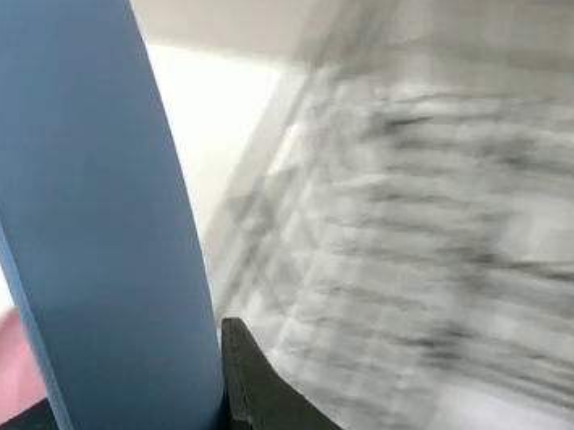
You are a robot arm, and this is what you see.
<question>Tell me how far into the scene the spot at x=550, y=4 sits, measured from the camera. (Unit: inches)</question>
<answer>About 20.8 in</answer>
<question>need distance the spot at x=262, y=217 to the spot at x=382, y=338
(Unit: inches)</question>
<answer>About 6.4 in</answer>
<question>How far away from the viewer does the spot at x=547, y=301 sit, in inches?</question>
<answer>About 20.1 in</answer>
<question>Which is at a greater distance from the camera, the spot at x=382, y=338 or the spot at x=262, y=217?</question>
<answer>The spot at x=262, y=217</answer>
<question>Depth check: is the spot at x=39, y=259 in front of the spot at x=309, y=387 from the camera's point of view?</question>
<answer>Yes</answer>
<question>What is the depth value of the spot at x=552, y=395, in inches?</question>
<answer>About 18.9 in</answer>
